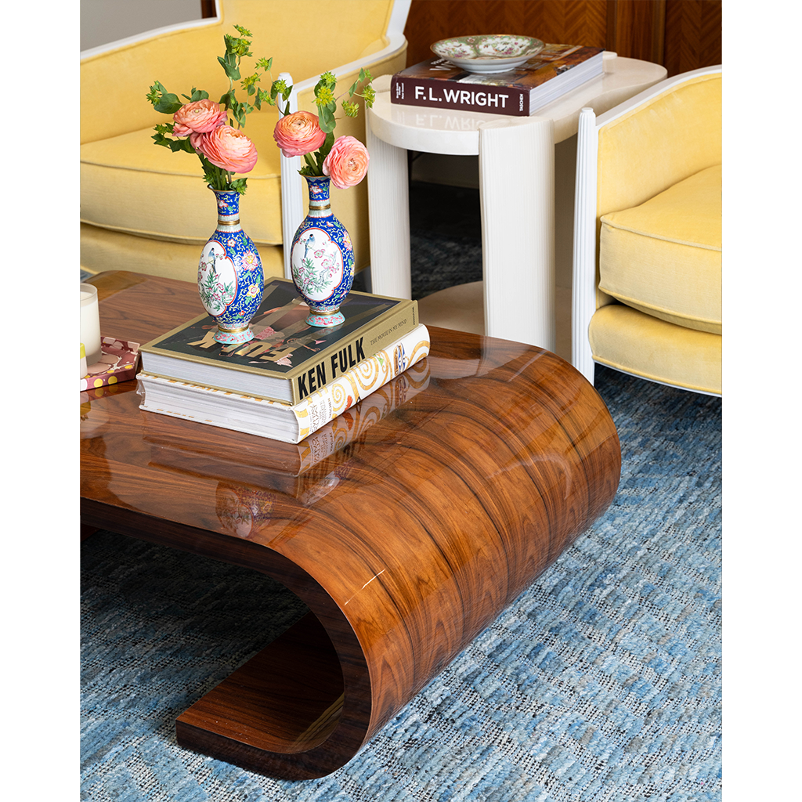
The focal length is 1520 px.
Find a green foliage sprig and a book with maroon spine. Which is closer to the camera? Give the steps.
Green foliage sprig: pixel (225, 100), depth ≈ 199.8 cm
Book with maroon spine: pixel (499, 85), depth ≈ 267.3 cm
Comparison: 199.8 < 267.3
Closer to the camera: green foliage sprig
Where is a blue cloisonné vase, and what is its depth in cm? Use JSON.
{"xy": [230, 273], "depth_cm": 201.2}
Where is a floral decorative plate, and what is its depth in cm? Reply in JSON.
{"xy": [489, 52], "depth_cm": 287.4}
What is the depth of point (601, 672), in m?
2.069
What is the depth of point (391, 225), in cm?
286.9
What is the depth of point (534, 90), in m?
2.652
